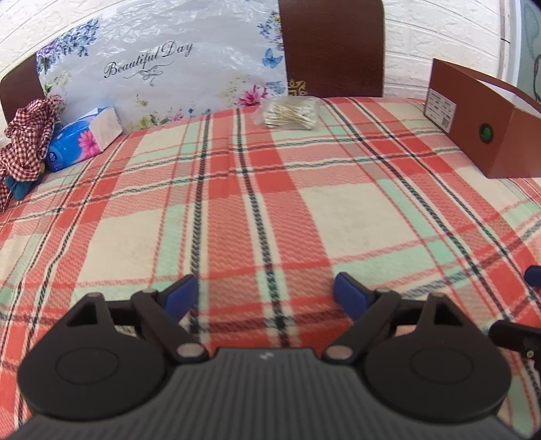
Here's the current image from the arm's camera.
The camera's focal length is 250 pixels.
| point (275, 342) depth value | 12.7 centimeters. |
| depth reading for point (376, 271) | 15.6 centimeters. |
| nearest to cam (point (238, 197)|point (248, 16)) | Point (238, 197). |
